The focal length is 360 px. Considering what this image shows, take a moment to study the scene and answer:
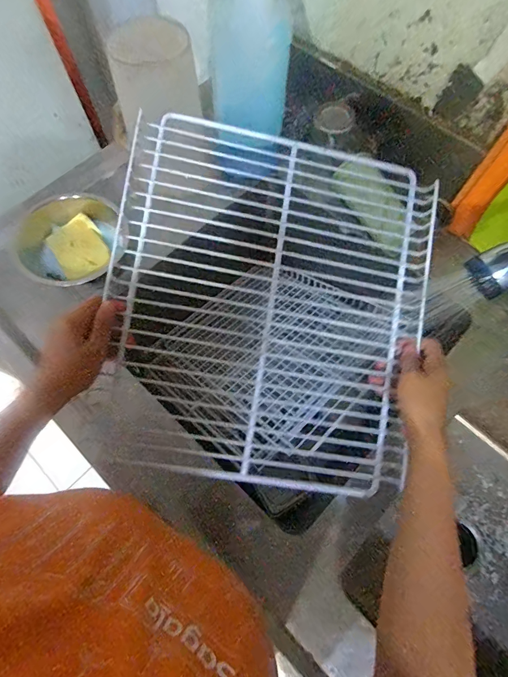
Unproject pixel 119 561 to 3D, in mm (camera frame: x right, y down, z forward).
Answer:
(-98, 163, 257)

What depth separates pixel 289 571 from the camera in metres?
0.44

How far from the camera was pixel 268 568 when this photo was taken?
17.04 inches

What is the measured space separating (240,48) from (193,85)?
83 millimetres

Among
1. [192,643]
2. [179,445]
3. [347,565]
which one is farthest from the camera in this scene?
[347,565]

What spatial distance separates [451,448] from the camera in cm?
81.9

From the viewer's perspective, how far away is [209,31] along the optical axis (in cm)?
48.2

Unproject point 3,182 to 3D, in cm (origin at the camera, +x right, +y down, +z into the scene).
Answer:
(-46.2, -28.8, 65.2)

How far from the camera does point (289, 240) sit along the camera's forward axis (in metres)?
0.44

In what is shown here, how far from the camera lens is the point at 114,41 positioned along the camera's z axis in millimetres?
478

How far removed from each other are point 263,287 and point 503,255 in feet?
0.83

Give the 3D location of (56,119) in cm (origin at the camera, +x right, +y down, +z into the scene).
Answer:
(-35.7, -39.7, 64.3)

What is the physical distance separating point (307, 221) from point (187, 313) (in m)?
0.19

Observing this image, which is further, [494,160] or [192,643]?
[494,160]

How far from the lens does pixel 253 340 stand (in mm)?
428

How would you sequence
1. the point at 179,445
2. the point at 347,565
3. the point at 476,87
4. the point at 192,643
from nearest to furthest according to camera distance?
the point at 192,643 → the point at 179,445 → the point at 347,565 → the point at 476,87

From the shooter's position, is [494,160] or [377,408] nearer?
[377,408]

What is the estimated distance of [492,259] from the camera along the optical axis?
37.4 centimetres

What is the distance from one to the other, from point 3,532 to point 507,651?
843 millimetres

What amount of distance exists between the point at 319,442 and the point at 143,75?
1.819ft

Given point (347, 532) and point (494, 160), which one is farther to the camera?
point (494, 160)

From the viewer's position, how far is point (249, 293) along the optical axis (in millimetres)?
431

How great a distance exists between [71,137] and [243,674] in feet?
2.77
